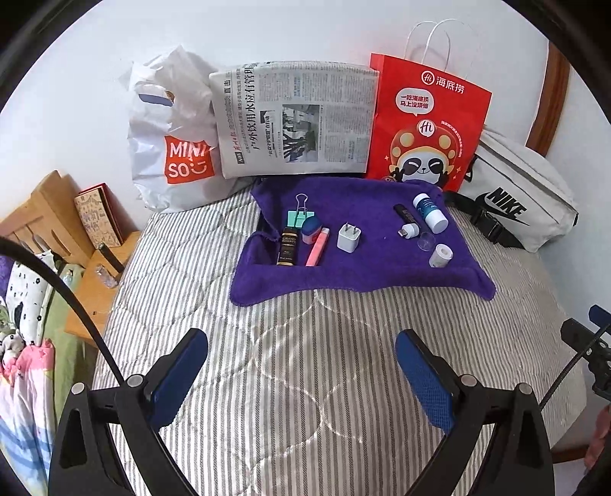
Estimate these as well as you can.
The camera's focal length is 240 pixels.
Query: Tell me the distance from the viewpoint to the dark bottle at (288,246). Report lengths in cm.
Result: 33.6 cm
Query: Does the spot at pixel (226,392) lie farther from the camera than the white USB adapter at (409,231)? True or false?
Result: False
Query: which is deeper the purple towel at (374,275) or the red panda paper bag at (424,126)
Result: The red panda paper bag
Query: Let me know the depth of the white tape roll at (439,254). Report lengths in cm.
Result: 30.2 cm
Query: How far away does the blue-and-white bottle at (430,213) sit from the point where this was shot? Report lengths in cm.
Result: 36.0 cm
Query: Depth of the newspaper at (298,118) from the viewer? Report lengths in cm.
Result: 33.2 cm
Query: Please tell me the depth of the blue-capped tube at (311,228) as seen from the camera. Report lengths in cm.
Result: 32.6 cm
